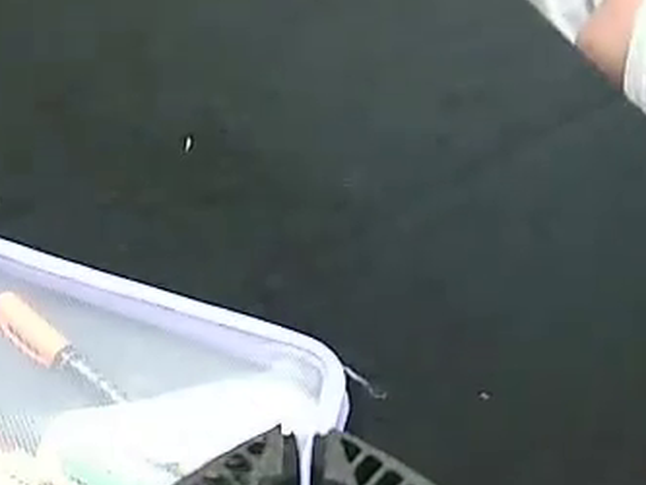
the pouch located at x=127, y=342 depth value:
41.0 cm
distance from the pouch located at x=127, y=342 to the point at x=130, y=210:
8.1 cm
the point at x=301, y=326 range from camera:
43.1 cm
